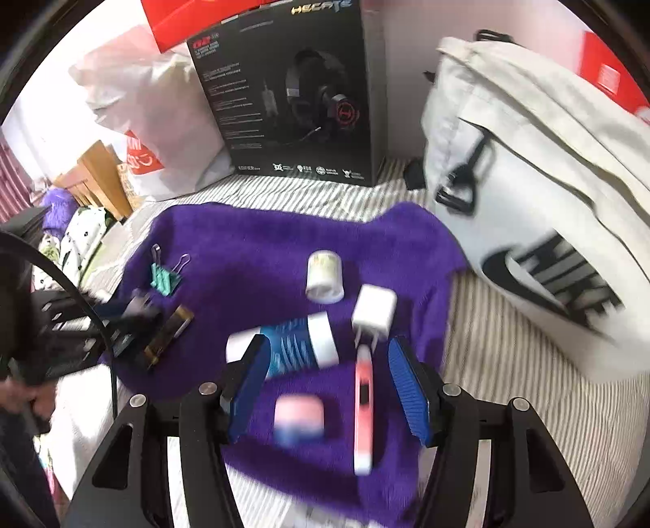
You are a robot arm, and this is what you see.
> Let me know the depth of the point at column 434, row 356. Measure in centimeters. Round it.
15cm
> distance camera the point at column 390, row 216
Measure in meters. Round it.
0.21m
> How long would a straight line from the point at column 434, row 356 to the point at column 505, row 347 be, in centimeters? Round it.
9cm
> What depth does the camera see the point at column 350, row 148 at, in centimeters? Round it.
25cm
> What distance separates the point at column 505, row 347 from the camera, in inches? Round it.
7in
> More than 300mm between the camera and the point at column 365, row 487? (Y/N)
N
